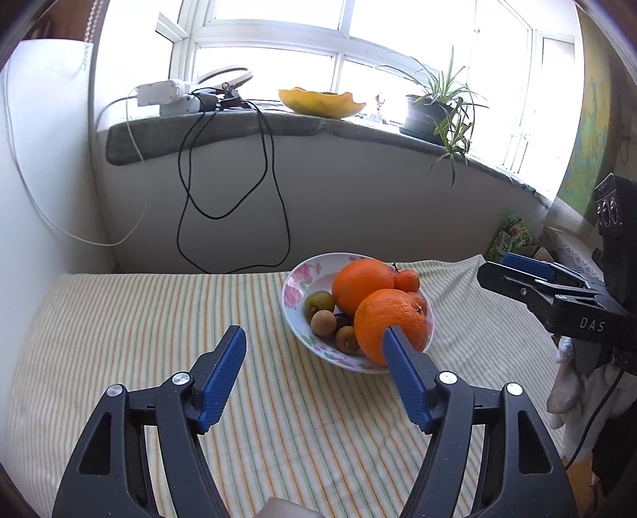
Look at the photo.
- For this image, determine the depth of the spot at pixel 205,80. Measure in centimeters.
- about 65.2 centimeters
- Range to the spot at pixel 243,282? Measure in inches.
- about 12.2 inches
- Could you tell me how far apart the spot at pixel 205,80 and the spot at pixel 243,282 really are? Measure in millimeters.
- about 823 millimeters
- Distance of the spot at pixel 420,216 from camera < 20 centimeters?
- no
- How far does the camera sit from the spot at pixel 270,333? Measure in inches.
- about 10.0 inches
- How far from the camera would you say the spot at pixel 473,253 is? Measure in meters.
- about 0.774 meters
